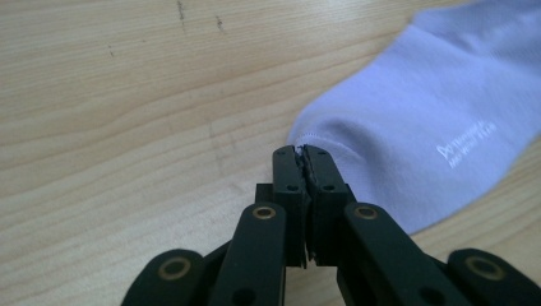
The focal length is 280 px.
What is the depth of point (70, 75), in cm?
14.9
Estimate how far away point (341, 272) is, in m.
0.077
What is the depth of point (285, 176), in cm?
8.5
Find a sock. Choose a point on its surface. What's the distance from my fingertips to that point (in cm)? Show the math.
Where the fingertips would meet: pixel (294, 171), depth ≈ 11.4 cm
Sock: pixel (425, 125), depth ≈ 12.7 cm
Forward = object depth − fingertip depth = 12.7 − 11.4 = 1.3 cm
Right of the fingertips ≈ 6.2 cm
Down from the fingertips ≈ -2.0 cm
Straight-line distance = √(forward² + right² + down²) = √(1.3² + 6.2² + (-2.0)²) = 6.6 cm
